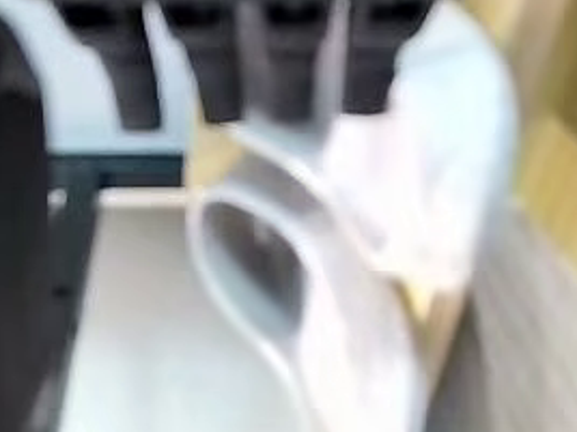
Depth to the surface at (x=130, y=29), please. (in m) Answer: 0.107
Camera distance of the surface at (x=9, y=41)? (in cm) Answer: 7.1
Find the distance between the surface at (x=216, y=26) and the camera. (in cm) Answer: 11.0
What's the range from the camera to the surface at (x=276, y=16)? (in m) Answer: 0.104
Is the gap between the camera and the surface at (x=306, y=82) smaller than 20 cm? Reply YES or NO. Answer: YES
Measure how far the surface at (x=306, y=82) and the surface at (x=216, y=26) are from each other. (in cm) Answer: 2.8
